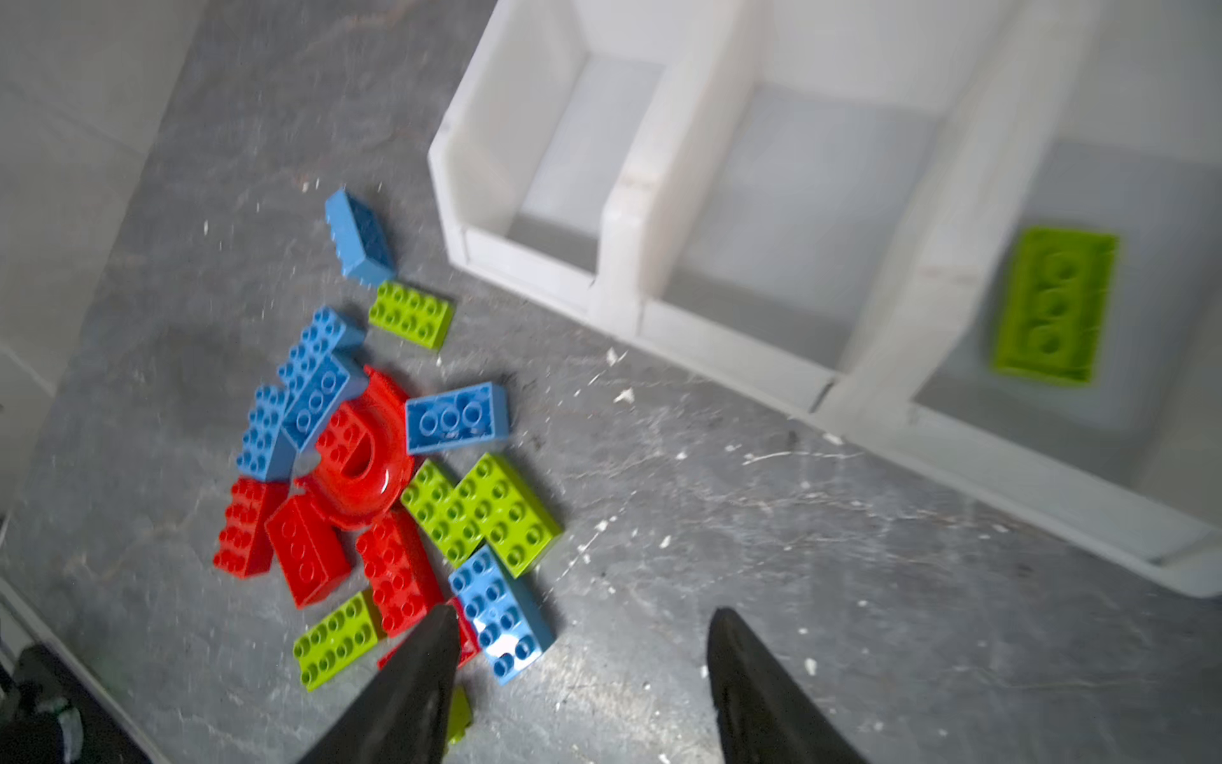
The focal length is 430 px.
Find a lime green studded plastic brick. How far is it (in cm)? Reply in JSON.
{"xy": [1063, 261], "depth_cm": 18.6}
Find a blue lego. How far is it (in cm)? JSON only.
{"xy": [498, 603], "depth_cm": 24.5}
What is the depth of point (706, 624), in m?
0.226
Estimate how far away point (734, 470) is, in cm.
23.3
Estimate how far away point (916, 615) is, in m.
0.199
